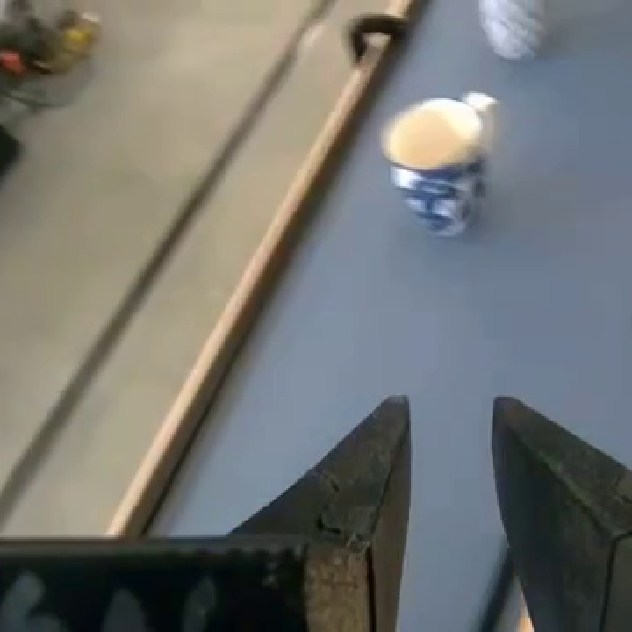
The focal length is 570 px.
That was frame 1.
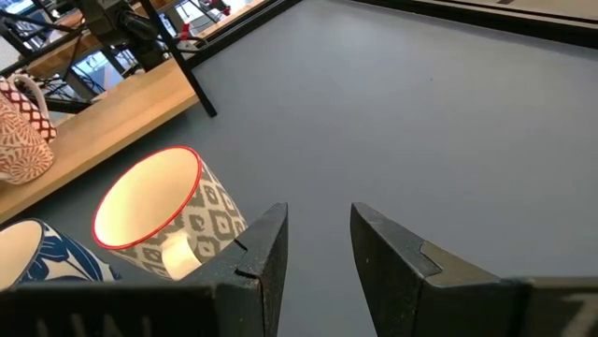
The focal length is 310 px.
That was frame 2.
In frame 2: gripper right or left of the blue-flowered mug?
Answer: right
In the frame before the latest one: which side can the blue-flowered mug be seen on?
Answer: right
